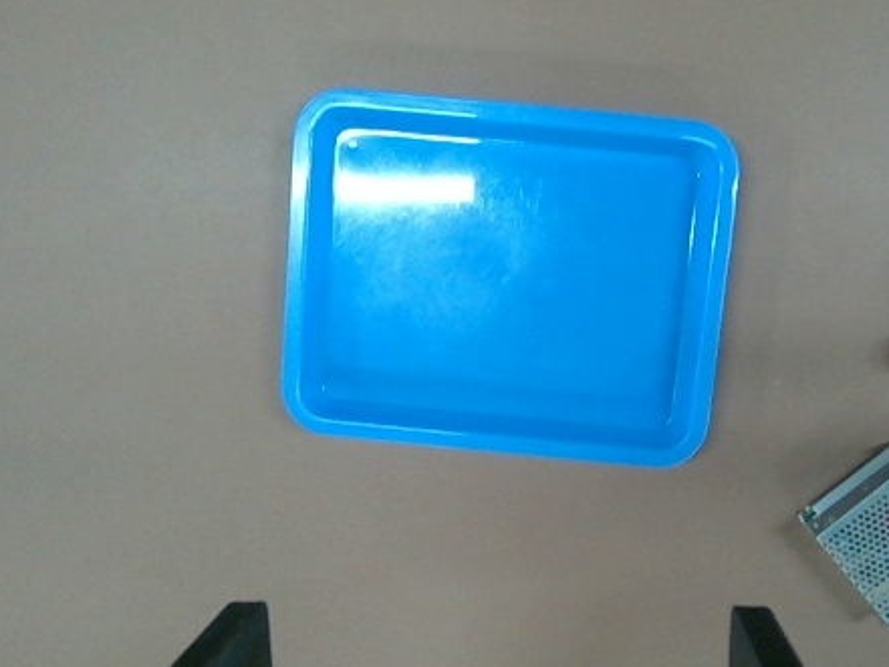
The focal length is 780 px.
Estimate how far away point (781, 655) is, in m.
0.128
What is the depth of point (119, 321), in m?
0.631
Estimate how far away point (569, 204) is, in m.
0.615
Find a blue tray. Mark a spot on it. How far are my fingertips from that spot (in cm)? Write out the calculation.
Where the fingertips would meet: pixel (499, 648), depth: about 16.4 cm
Blue tray: pixel (509, 269), depth: about 62.2 cm
Forward = object depth - fingertip depth = 62.2 - 16.4 = 45.8 cm
Right of the fingertips: about -2.1 cm
Down from the fingertips: about -12.9 cm
Distance = sqrt(forward^2 + right^2 + down^2) = sqrt(45.8^2 + (-2.1)^2 + (-12.9)^2) = 47.6 cm
